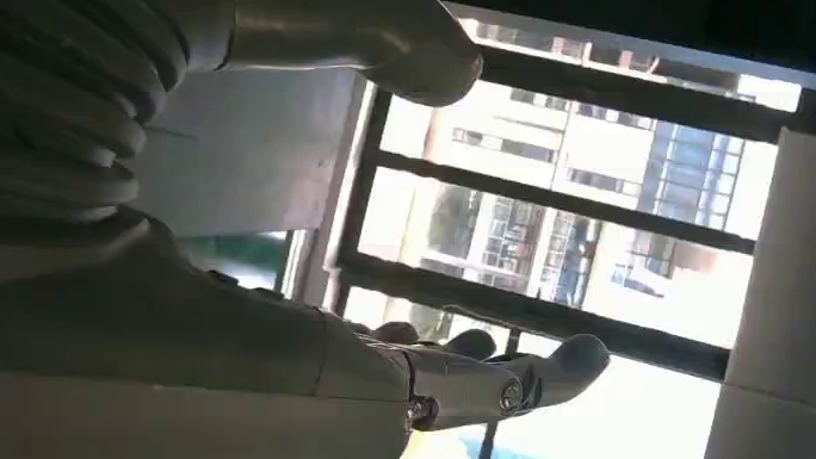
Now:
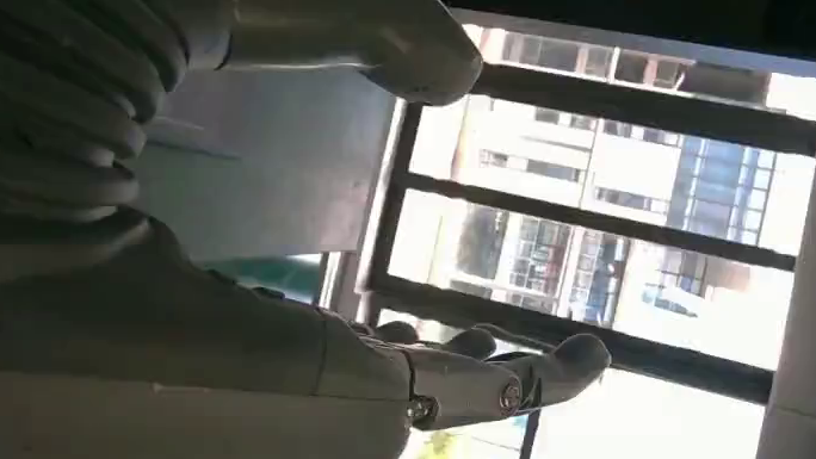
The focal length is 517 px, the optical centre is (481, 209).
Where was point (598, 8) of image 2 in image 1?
[553, 2]
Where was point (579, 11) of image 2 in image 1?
[534, 3]
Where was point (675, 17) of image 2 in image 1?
[626, 13]
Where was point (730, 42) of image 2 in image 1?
[677, 40]
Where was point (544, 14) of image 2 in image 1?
[501, 6]
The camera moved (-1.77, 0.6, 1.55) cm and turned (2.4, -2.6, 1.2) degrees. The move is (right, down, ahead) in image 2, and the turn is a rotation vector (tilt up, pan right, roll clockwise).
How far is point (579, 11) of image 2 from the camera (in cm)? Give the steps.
Same point in image 1: (534, 3)
Lens distortion: small
With the camera's turn undone = (534, 3) rotated by (-2.4, 2.6, -1.2) degrees = (553, 25)
Parallax in x = 553 - 579 = -26 px
Pixels from centre = 553 - 481 = 72 px
Depth = (focal length · move right - pixels from centre · move ahead) / parallax = (517 · (-1.77) - 72 · 1.55) / (-26) = (-915.09 - 111.6) / (-26) = -1026.69 / (-26) = 39.5 cm
